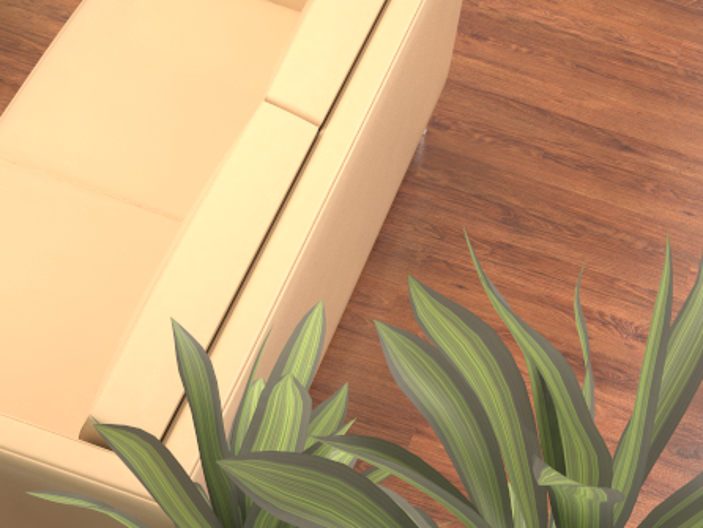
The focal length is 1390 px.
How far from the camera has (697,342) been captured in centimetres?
114

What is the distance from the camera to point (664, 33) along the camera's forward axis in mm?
4280

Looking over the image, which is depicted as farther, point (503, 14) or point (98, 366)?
point (503, 14)

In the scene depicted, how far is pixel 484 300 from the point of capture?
356cm

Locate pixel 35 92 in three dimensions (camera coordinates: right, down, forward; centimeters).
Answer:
(-72, -39, 329)

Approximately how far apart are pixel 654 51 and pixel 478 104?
62 centimetres

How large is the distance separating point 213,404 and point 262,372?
87 centimetres

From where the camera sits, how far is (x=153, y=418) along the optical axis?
2289mm

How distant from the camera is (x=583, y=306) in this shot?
3.58 metres

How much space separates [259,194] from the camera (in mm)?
2611

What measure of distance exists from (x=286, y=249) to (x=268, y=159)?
20cm

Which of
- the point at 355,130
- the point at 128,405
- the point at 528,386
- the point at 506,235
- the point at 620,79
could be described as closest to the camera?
the point at 128,405

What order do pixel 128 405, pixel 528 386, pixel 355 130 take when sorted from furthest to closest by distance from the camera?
1. pixel 528 386
2. pixel 355 130
3. pixel 128 405

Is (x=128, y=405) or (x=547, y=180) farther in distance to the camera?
(x=547, y=180)

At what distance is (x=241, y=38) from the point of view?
3477 mm

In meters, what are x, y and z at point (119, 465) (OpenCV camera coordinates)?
(-0.38, 0.33, 2.25)

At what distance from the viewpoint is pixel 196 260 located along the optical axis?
2.49 meters

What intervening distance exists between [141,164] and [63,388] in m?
0.62

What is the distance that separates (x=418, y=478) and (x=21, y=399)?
188 centimetres

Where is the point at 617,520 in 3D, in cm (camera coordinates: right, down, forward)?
(21, 21, 109)

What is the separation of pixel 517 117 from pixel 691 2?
81 centimetres

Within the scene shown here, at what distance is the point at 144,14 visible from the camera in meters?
3.48

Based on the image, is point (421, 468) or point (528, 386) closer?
point (421, 468)
